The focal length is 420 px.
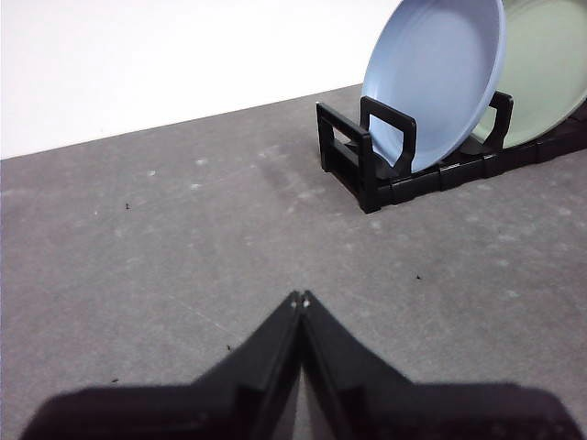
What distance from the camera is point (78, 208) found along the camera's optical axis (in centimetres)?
47.4

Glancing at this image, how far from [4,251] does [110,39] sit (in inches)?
14.26

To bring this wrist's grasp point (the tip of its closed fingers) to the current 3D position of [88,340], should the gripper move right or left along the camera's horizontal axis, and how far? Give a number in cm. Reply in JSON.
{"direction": "left", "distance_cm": 14.9}

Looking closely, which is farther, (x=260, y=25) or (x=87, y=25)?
(x=260, y=25)

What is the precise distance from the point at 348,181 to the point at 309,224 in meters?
0.080

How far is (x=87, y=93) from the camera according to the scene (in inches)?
25.29

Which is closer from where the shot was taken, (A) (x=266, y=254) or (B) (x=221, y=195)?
(A) (x=266, y=254)

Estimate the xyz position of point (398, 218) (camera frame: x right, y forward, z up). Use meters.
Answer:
(0.089, 0.380, 0.002)

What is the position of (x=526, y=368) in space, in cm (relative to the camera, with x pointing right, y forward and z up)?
(12.7, 23.5, -8.3)

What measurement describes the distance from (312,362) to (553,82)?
1.377 ft

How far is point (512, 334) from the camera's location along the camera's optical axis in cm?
25.7

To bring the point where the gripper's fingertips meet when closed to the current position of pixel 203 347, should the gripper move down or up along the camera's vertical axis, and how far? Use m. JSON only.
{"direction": "down", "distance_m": 0.057}

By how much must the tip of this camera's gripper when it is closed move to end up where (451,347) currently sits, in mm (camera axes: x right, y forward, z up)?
(92, 121, -50)

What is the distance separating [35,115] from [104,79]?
0.116m

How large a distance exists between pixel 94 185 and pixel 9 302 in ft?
0.698

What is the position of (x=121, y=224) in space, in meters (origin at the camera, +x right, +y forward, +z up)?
(-0.184, 0.431, -0.004)

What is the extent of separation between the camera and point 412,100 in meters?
0.437

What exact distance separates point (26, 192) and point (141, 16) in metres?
0.301

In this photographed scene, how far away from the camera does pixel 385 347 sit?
0.259 meters

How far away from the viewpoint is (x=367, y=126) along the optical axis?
0.462 meters

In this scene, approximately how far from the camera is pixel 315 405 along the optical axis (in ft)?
0.326

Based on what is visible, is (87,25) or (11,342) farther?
(87,25)

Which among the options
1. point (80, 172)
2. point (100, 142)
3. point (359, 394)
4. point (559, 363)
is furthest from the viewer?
point (100, 142)

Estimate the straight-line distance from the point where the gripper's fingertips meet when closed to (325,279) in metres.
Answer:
0.190

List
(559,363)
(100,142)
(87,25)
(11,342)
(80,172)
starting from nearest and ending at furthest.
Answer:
(559,363)
(11,342)
(80,172)
(87,25)
(100,142)

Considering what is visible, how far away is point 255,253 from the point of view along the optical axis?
361 mm

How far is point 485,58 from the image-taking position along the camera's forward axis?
0.354m
